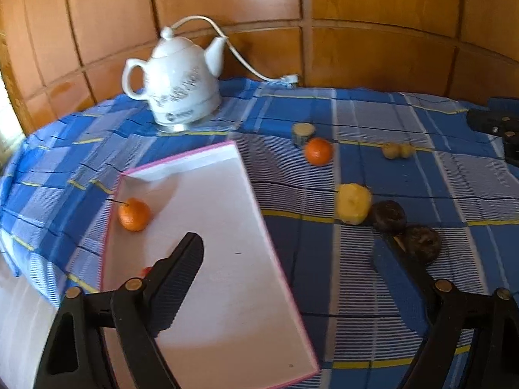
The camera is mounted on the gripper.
If a scanner swept across the photo starting from its left edge, which would it reach first, the white kettle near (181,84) or the small orange near (319,151)?
the white kettle
For an arm entering from the right edge of the camera's view, which of the small orange near (319,151) or the white kettle is first in line?
the small orange
